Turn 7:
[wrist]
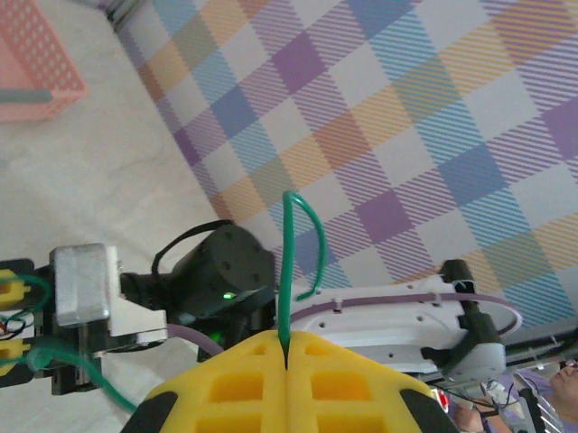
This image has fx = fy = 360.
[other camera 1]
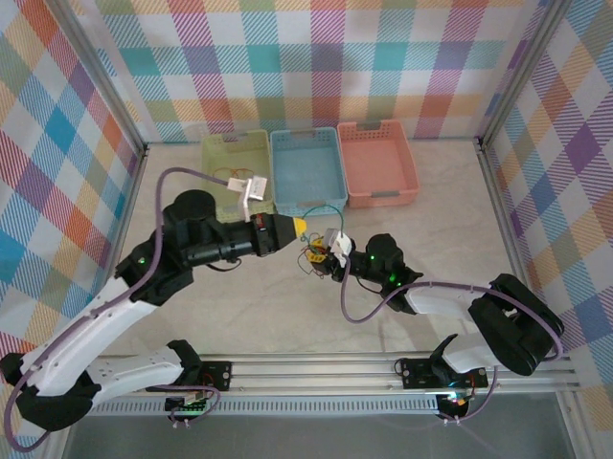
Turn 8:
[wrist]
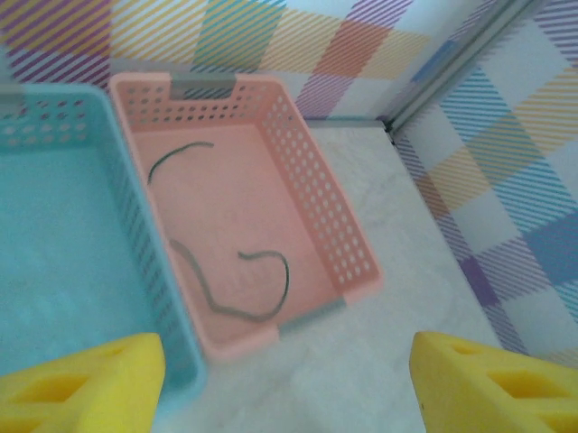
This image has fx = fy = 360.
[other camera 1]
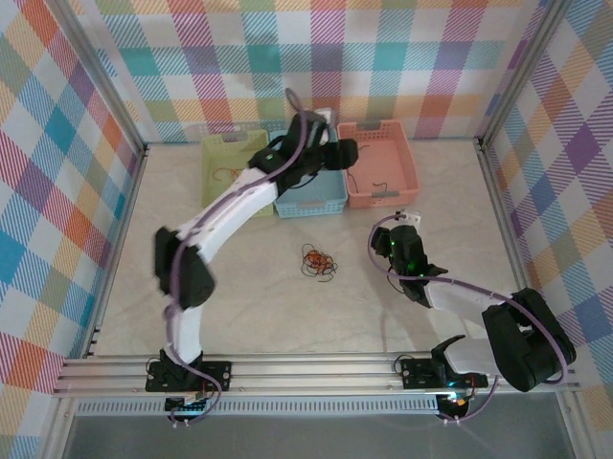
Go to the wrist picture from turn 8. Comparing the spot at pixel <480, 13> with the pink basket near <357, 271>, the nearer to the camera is the pink basket near <357, 271>.
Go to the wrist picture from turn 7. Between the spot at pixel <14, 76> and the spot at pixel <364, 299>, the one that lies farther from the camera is the spot at pixel <14, 76>.
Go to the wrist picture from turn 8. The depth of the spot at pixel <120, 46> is 35.9 centimetres.
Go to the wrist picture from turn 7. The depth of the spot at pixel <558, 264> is 62.3 centimetres.
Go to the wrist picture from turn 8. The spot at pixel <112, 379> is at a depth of 6.9 centimetres.
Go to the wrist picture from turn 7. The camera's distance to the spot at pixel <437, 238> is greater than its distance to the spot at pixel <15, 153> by 22.4 centimetres.
